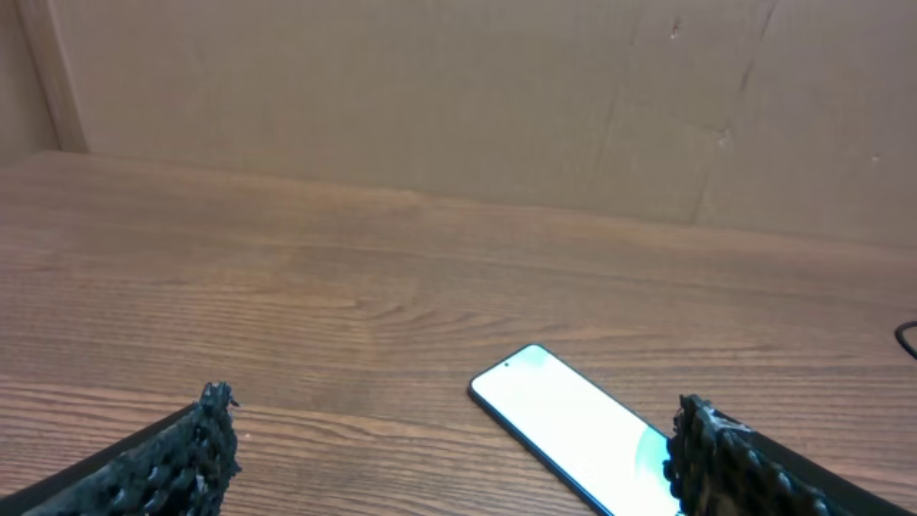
distance from fingertips to the phone = 22.8 centimetres.
